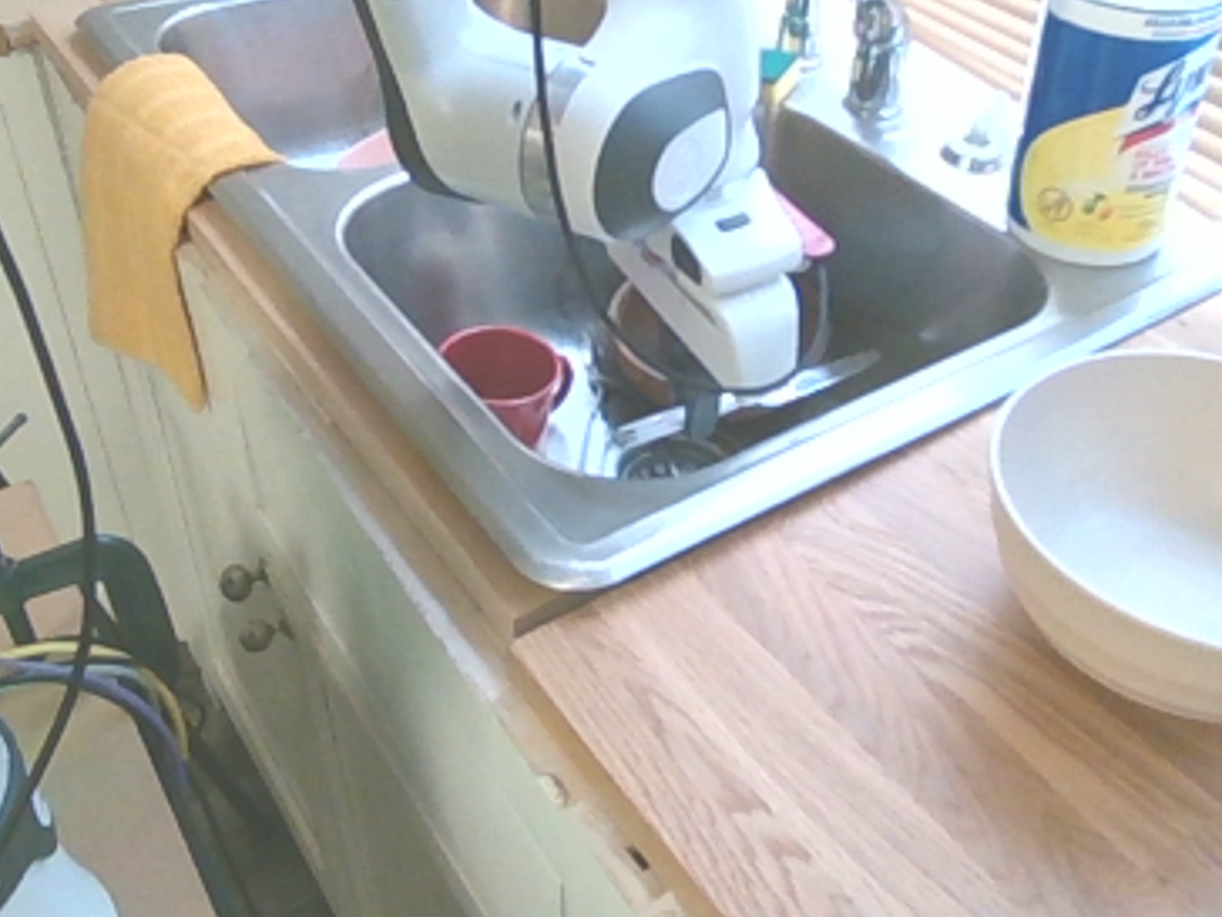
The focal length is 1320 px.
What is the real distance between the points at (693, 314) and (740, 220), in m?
0.077
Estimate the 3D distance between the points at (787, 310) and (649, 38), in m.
0.183
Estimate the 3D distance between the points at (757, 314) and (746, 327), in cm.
1.0
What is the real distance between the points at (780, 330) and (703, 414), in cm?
14.7
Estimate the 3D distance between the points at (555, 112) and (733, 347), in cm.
18.2
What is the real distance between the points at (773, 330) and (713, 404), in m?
0.141
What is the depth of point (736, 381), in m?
0.776
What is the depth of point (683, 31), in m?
0.685
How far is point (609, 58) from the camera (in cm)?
67.1
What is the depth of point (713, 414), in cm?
90.4
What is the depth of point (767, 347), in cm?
76.8
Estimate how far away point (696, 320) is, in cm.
81.2
